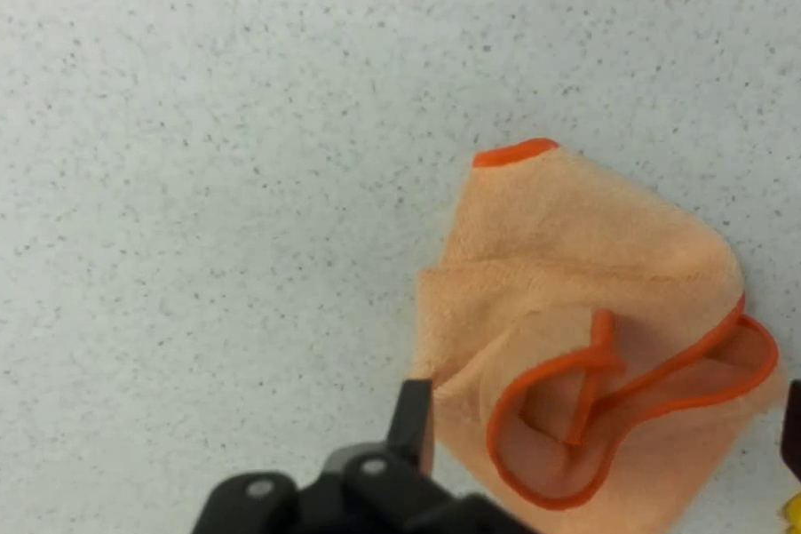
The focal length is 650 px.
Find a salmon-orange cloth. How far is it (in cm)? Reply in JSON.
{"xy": [595, 356], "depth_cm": 22.3}
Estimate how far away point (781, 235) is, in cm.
25.7
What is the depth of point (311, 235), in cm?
25.5
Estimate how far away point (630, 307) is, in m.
0.242
